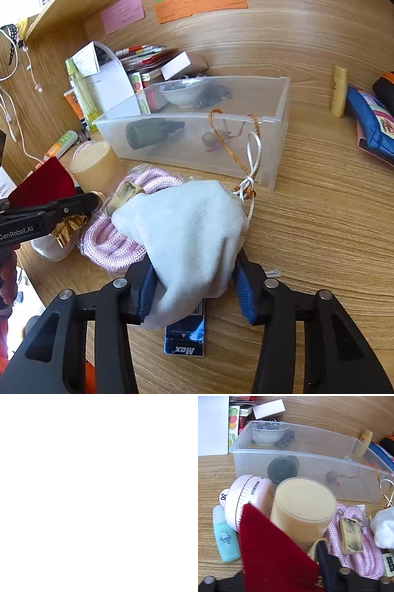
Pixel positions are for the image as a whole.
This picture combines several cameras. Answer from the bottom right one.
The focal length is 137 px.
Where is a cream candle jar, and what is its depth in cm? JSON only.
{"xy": [304, 509], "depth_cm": 10.4}
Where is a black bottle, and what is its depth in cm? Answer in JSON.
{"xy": [283, 469], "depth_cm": 16.3}
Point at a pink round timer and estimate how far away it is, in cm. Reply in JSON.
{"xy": [246, 498], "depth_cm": 10.9}
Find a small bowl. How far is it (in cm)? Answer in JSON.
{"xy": [267, 434], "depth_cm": 26.6}
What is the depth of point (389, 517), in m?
0.138
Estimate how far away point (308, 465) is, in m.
0.161
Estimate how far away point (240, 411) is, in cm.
21.0
